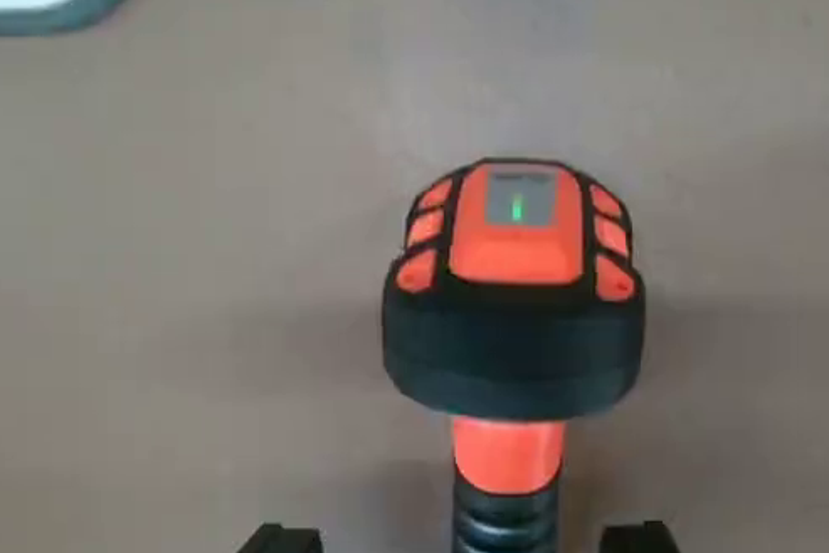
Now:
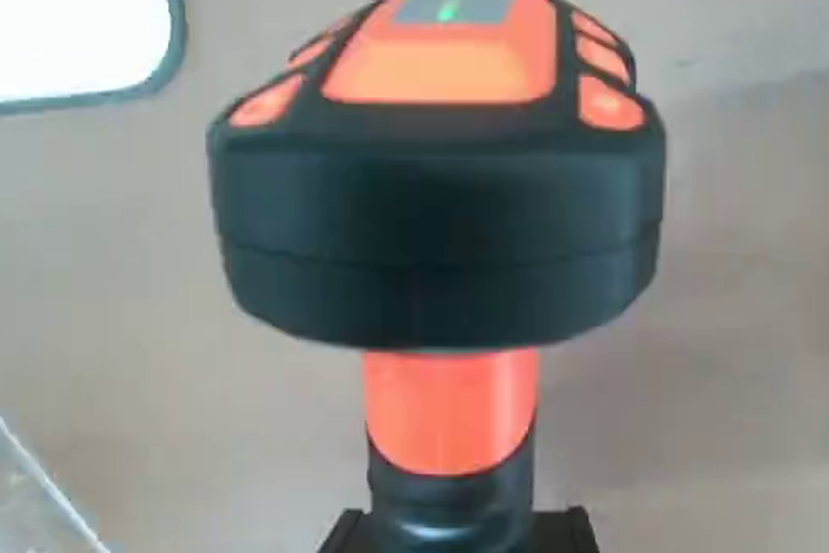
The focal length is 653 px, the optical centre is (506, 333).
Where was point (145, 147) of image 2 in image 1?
[68, 117]
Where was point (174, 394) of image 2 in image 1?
[74, 525]
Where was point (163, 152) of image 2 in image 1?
[98, 128]
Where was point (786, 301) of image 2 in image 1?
out of view
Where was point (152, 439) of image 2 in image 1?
out of view
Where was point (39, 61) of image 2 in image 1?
out of view
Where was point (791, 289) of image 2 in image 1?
out of view
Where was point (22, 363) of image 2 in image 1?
out of view
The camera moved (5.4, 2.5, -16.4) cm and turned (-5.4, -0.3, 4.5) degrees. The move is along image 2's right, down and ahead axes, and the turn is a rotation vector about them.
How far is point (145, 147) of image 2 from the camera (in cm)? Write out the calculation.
Same point in image 1: (68, 117)
Lens distortion: small
With the camera's turn undone = (68, 117) rotated by (5.4, 0.3, -4.5) degrees = (40, 84)
Shift in x = 40 - 145 = -105 px
Pixels from centre = 40 - 506 = -466 px
Depth = (focal length * move right - pixels from centre * move ahead) / shift = (653 * 5.4 - (-466) * (-16.4)) / (-105) = (3526.2 - 7642.4) / (-105) = -4116.2 / (-105) = 39.2 cm
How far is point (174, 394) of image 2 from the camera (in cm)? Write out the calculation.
Same point in image 1: (74, 525)
Lens distortion: small
With the camera's turn undone = (74, 525) rotated by (5.4, 0.3, -4.5) degrees = (103, 491)
Shift in y = 491 - 394 = 97 px
Pixels from centre = 491 - 333 = 158 px
Depth = (focal length * move down - pixels from centre * move ahead) / shift = (653 * 2.5 - 158 * (-16.4)) / 97 = (1632.5 - (-2591.2)) / 97 = 4223.7 / 97 = 43.5 cm
